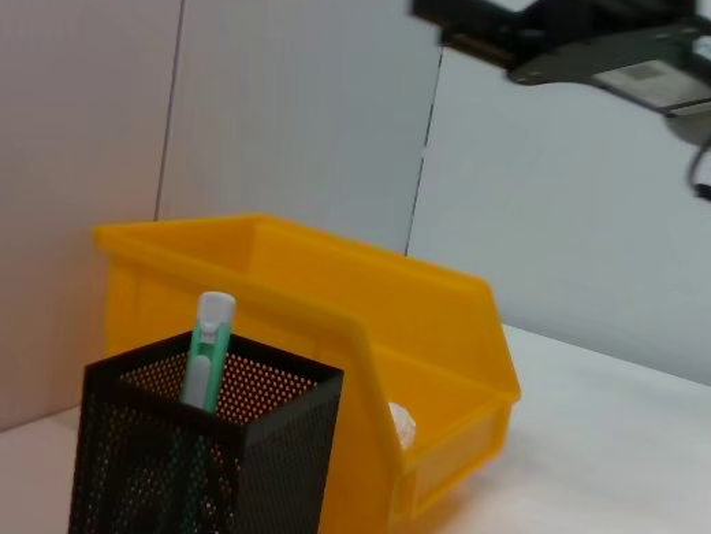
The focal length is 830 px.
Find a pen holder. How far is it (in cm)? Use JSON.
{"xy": [205, 452], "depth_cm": 28.6}
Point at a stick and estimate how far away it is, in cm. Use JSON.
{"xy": [208, 349], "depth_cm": 35.0}
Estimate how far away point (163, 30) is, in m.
0.507
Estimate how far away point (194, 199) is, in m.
0.566
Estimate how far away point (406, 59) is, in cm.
80.5
